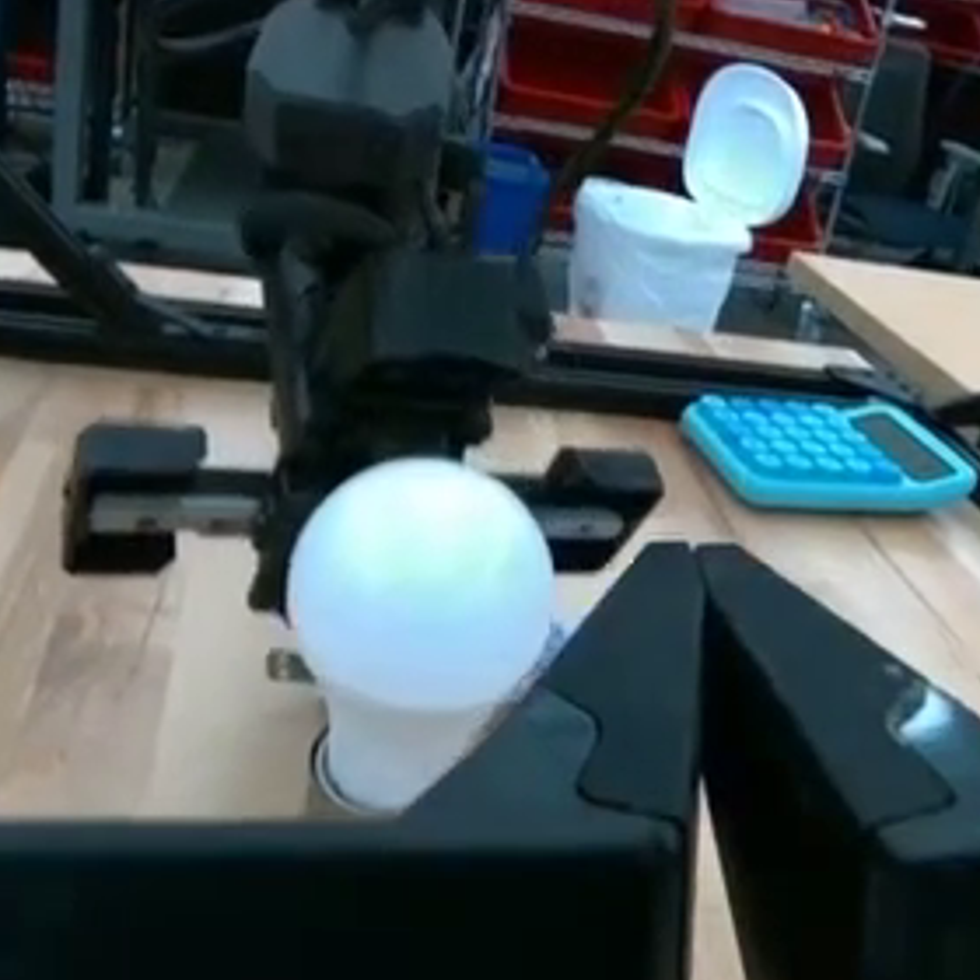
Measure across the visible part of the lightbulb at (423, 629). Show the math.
Physical span ≈ 5.6 cm
Edges: (307, 654), (551, 603)
Span in pixels = sqrt((551 - 307)^2 + (654 - 603)^2) = 249 px
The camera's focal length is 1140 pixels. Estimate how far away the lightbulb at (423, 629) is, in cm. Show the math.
Depth = focal length * physical span / span in pixels = 1140 * 5.6 / 249 = 25.6 cm
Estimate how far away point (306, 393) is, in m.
0.345
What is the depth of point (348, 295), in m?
0.344
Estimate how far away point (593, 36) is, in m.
3.387
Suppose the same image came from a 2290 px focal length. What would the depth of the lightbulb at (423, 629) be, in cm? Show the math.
Depth = focal length * physical span / span in pixels = 2290 * 5.6 / 249 = 51.5 cm
